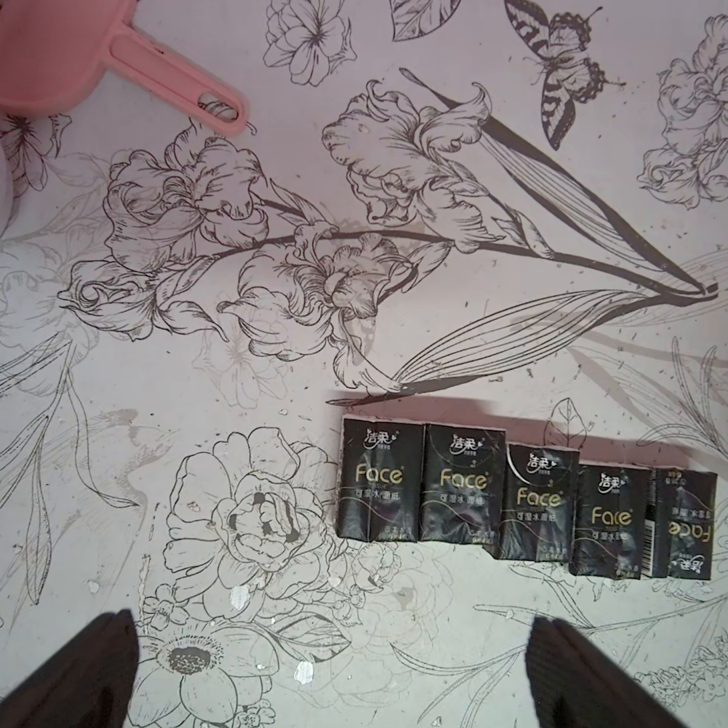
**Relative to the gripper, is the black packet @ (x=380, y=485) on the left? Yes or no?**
no

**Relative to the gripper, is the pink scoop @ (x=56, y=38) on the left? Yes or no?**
yes

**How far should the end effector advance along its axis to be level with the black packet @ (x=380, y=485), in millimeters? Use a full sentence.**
For the fingertips to be even with the black packet @ (x=380, y=485), the arm must advance 132 mm.

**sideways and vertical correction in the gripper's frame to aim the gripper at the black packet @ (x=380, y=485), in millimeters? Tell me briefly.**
You'd move 22 mm right and 66 mm down.

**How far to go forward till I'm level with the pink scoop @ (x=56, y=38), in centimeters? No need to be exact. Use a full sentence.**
Counting only the direction the gripper points, the pink scoop @ (x=56, y=38) is ahead of the jaw tips by 23 cm.

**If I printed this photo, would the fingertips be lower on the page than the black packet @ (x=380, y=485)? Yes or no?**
Yes.

